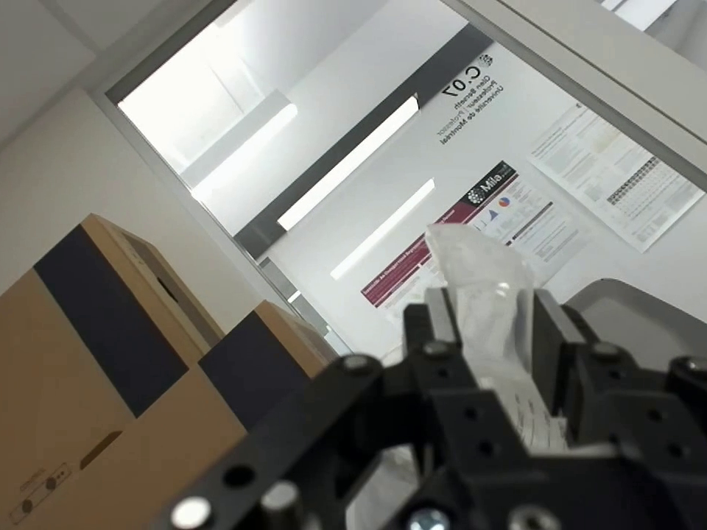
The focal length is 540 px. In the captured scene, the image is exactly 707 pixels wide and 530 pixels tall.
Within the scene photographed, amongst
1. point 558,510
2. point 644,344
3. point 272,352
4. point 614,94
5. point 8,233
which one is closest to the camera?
point 558,510

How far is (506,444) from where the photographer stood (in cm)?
8.8

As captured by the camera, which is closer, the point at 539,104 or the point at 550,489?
the point at 550,489

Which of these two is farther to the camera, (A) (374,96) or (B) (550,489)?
(A) (374,96)

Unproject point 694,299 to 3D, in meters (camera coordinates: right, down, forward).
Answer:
(1.310, 0.135, 2.009)

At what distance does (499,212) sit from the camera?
231.1cm

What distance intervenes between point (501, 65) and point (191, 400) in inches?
85.29

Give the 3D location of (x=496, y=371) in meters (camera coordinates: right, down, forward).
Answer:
(0.043, 0.032, 0.162)

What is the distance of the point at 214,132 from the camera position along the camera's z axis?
245.5cm

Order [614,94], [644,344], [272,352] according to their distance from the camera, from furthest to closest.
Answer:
[614,94], [644,344], [272,352]

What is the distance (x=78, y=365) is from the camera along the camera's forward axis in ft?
3.517

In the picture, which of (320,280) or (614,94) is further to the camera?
(320,280)

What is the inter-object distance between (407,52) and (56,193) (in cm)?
156.8

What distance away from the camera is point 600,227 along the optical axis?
218.6 centimetres

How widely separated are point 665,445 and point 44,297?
1263 mm

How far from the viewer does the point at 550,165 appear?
2.301m

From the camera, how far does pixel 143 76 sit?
91.31 inches

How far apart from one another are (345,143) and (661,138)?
4.178 ft

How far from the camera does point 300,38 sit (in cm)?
248.0

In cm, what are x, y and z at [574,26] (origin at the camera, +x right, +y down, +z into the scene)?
(75.3, -81.1, 180.0)

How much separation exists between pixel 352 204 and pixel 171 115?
0.869m

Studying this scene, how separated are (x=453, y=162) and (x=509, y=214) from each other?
345mm

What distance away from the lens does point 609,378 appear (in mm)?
115
